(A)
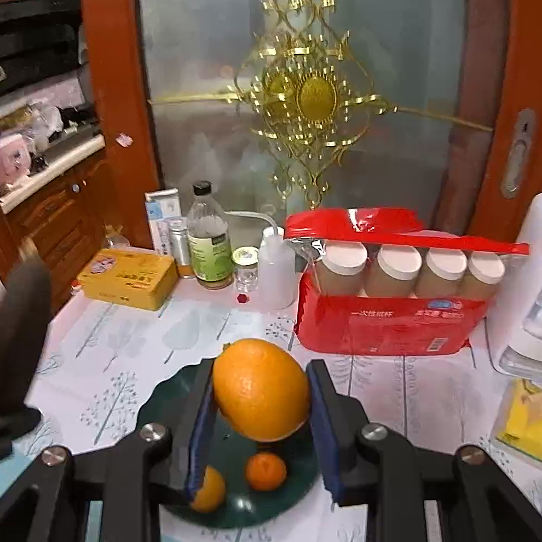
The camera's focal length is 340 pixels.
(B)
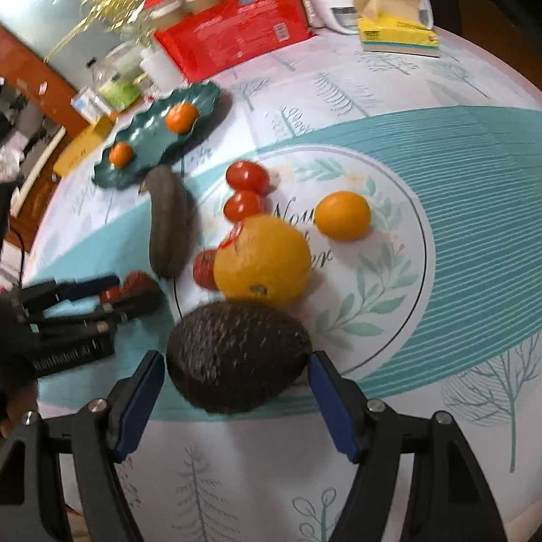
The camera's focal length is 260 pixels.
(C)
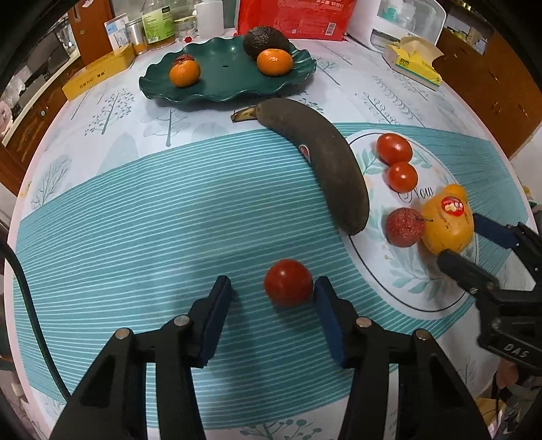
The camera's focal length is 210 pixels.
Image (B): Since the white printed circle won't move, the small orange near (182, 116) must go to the right in the image to meet it.
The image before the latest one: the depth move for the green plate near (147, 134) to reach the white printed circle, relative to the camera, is closer
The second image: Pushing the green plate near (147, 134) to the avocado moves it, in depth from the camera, closer
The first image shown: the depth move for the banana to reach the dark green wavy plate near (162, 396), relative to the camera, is farther
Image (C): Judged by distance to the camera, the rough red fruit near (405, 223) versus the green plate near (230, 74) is closer.
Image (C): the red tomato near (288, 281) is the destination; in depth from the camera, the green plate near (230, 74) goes closer
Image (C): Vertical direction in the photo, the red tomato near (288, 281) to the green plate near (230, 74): up.
